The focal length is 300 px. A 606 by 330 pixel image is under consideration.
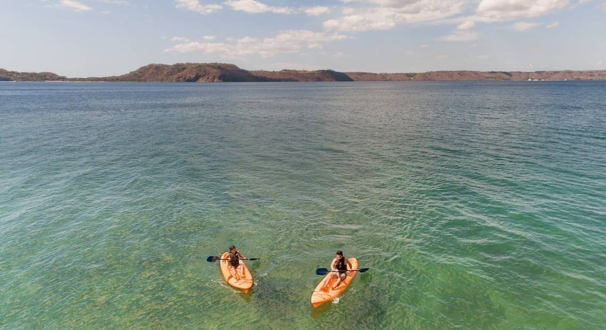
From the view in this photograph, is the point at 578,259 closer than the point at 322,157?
Yes

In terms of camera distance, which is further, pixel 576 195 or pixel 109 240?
pixel 576 195

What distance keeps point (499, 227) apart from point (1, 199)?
146 ft

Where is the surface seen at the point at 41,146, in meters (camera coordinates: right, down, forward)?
(-42.32, -3.05, 48.34)

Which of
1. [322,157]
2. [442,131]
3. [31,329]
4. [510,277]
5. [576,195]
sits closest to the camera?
[31,329]

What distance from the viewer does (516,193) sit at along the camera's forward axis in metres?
28.7

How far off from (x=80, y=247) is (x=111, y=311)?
8137mm

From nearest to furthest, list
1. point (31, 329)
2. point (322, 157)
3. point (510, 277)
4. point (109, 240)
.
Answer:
point (31, 329) → point (510, 277) → point (109, 240) → point (322, 157)

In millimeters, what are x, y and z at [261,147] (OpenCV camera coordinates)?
(-6797, -2850, 49344)

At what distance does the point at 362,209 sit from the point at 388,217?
2.48 meters

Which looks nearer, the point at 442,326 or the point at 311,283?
the point at 442,326

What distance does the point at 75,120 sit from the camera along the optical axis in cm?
7394

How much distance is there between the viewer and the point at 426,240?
22.1 meters

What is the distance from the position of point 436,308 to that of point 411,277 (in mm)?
2631

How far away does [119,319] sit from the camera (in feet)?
51.3

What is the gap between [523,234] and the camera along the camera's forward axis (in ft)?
72.9

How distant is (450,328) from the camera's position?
49.1ft

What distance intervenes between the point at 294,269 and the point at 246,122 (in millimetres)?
58432

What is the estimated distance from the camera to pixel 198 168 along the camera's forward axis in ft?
127

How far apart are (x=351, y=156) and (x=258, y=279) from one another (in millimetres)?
27891

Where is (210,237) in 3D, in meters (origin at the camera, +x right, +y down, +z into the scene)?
(-7.20, 5.59, 23.22)

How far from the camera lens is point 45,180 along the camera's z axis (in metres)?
33.7

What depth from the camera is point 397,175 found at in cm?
3472
